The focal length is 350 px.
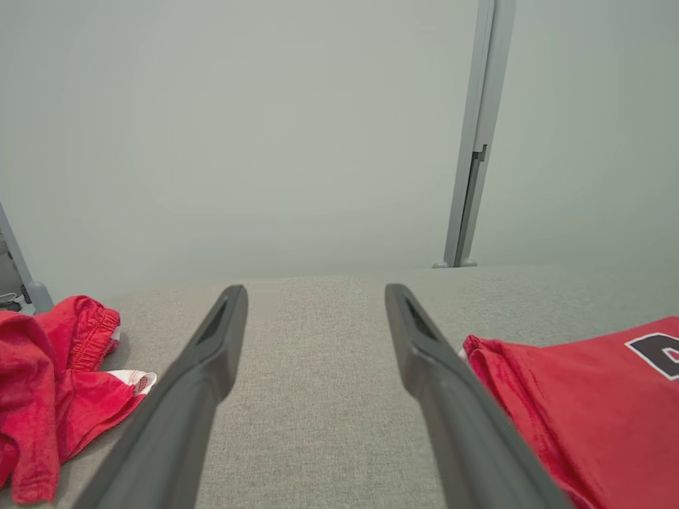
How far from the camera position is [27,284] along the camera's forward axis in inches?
30.01

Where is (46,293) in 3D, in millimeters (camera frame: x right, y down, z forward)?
(-707, 94, 781)

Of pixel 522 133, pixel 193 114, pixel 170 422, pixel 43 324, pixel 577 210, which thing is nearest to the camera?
pixel 170 422

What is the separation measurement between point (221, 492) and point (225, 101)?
0.64 meters

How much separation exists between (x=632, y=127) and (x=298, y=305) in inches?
32.30

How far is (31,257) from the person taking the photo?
2.434 feet

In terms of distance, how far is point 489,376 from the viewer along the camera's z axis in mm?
252

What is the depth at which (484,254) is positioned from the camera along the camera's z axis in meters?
0.86

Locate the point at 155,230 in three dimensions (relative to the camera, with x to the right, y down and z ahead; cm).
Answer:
(-40.4, -5.1, 74.4)

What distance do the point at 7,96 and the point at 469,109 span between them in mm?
881

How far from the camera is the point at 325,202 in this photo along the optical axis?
0.76 m

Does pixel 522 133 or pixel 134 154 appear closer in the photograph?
pixel 134 154

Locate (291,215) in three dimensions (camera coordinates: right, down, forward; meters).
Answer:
(-0.107, -0.084, 0.759)

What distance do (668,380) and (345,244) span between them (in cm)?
60.9

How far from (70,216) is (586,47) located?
3.604ft

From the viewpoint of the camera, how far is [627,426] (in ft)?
0.72

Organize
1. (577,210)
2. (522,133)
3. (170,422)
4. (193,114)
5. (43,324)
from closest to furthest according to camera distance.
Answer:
1. (170,422)
2. (43,324)
3. (193,114)
4. (522,133)
5. (577,210)

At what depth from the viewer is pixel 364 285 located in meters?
0.47

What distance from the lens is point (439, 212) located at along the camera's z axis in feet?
2.60

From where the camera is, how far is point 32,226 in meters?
0.71

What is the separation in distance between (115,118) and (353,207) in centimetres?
49.8

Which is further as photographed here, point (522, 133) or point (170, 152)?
point (522, 133)
